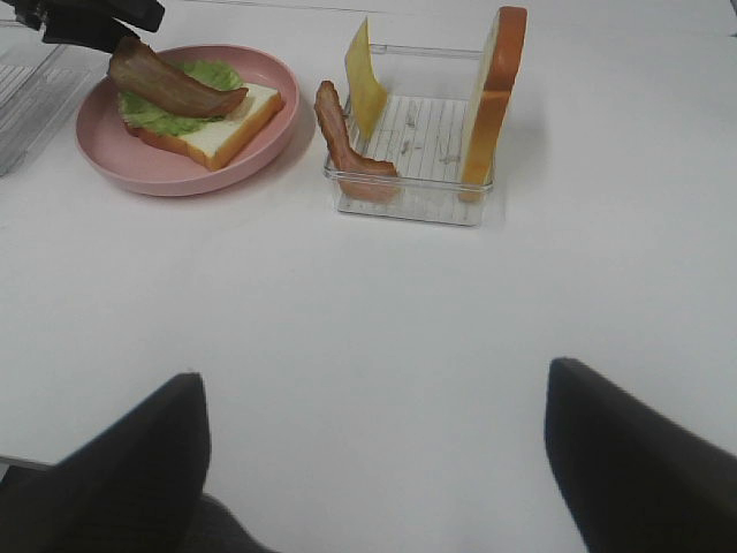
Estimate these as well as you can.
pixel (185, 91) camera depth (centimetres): 51
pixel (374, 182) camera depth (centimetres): 45
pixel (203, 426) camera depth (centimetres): 12
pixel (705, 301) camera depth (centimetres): 42
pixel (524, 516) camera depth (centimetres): 33
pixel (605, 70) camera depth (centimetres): 60
